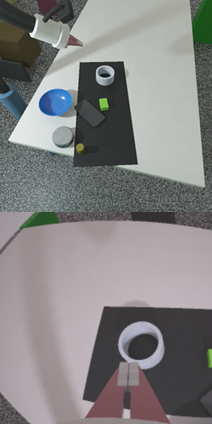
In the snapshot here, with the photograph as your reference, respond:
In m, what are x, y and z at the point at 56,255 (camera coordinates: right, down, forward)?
(-0.212, -0.259, 0.713)

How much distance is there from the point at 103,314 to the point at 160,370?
0.211m

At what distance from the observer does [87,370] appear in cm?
42.4

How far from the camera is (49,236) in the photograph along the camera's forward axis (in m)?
0.836

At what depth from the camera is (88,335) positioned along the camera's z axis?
1.542ft

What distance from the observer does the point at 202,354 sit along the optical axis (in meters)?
0.340

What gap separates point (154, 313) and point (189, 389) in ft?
0.648

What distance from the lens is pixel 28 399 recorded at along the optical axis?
0.448m

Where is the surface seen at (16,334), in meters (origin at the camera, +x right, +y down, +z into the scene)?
(-0.315, 0.054, 0.582)

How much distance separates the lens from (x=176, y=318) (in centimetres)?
40.1

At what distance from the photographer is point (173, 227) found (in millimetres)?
557

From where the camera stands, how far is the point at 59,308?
555mm

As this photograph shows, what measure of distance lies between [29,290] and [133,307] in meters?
0.432

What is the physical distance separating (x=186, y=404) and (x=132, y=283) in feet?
1.122

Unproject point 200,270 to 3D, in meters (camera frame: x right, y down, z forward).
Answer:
(0.256, -0.134, 0.437)

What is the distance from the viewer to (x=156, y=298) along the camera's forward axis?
1.464 feet
